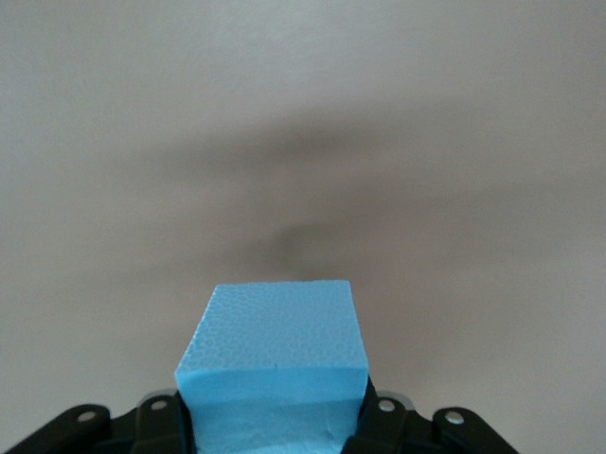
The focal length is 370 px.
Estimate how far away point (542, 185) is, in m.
0.275
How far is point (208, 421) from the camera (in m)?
0.110
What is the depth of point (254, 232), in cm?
28.8
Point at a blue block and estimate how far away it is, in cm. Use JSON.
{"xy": [272, 373], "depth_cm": 10.5}
